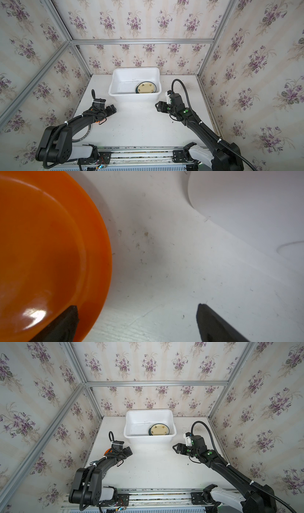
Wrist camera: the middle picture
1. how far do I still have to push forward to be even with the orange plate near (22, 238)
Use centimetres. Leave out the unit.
1.7
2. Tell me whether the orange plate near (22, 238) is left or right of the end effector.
left
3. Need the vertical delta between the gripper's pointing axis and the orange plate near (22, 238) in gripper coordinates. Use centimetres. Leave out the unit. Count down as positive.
-5.1
